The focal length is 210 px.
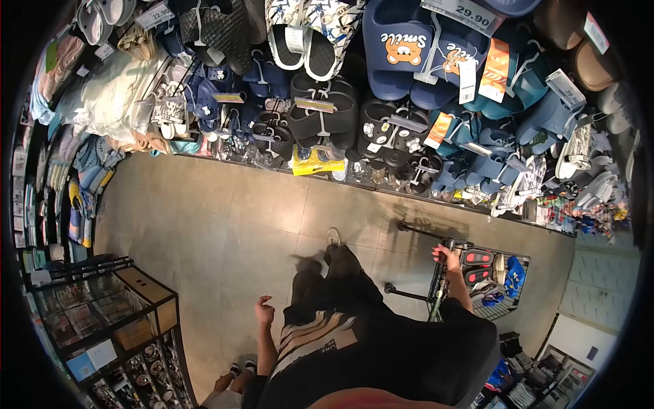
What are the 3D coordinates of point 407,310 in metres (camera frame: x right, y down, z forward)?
(0.679, 0.967, 1.540)

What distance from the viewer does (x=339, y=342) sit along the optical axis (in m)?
0.27

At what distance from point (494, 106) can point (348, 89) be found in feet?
1.43

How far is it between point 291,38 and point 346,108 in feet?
0.93

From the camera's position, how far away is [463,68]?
23.4 centimetres

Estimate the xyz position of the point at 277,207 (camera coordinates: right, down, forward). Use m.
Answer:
(-0.396, 0.069, 1.585)

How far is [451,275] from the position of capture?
1.881 ft

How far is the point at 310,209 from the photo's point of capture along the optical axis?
1.55 meters

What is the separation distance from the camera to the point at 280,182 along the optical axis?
1574mm

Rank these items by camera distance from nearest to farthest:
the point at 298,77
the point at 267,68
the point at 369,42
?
1. the point at 369,42
2. the point at 298,77
3. the point at 267,68

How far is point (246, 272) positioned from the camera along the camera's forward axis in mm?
1522

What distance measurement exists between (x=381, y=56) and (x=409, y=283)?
1.64m

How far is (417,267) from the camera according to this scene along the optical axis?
1.52 m

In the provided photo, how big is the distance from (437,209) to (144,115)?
78.27 inches

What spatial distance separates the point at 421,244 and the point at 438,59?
1509mm

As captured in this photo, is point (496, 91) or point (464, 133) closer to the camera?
point (496, 91)

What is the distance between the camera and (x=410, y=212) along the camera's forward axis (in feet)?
5.13

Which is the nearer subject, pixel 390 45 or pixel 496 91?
pixel 390 45

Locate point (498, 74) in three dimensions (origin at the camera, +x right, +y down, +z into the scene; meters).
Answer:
(0.343, -0.252, 0.259)

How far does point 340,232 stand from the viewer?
62.20 inches

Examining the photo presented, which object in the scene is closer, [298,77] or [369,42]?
[369,42]

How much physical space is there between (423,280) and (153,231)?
2.71 metres

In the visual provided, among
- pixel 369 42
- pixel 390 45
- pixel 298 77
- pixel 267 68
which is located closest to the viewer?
pixel 390 45
